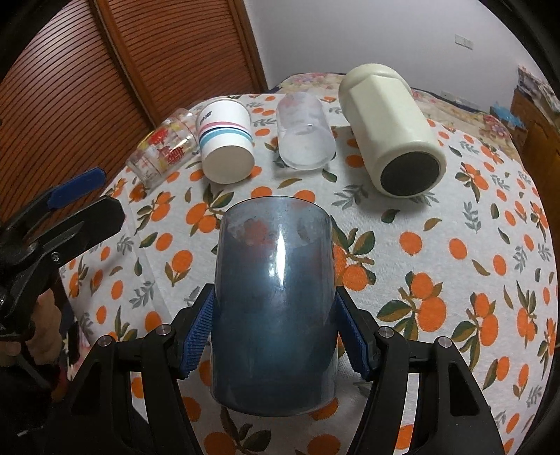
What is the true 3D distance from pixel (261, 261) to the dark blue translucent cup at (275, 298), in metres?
0.017 m.
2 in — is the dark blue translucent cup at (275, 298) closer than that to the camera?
Nope.
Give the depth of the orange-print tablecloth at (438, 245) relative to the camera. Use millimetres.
140 mm.
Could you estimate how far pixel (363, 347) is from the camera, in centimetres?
6.8 cm.
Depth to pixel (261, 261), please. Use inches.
3.6 in.
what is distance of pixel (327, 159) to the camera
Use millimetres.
198 mm.
